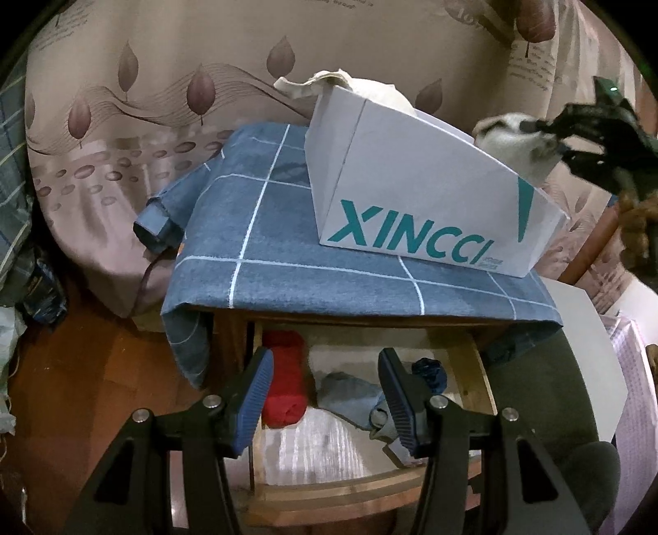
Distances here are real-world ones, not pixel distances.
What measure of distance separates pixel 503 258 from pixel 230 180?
313 mm

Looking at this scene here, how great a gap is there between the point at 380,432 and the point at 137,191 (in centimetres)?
60.5

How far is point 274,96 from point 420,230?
42.1 centimetres

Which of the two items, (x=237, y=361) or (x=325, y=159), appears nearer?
(x=325, y=159)

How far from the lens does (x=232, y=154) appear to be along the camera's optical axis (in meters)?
0.28

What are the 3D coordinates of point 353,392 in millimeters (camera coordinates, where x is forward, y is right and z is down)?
(320, 39, 148)

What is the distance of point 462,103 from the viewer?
0.36 metres

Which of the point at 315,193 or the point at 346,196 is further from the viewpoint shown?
the point at 315,193

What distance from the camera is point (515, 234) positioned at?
0.671 ft

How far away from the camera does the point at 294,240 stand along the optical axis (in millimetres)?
193

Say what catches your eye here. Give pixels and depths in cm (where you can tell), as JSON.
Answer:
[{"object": "white box", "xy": [411, 185], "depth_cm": 16.2}, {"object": "beige curtain", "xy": [164, 82]}, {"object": "red rolled garment", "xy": [284, 382], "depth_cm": 28.7}, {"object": "blue checked cloth", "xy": [287, 246], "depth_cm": 18.6}, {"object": "open wooden drawer", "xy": [477, 370], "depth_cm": 36.2}]

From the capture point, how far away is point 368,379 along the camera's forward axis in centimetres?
37.7

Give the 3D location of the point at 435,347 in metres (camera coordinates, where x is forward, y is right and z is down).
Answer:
(0.450, 0.216, 0.124)

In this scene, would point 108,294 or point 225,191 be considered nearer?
point 225,191

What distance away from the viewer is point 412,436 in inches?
2.62

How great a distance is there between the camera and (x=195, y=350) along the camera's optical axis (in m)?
0.24

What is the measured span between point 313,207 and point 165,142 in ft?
1.19

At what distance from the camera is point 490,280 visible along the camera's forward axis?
0.24m
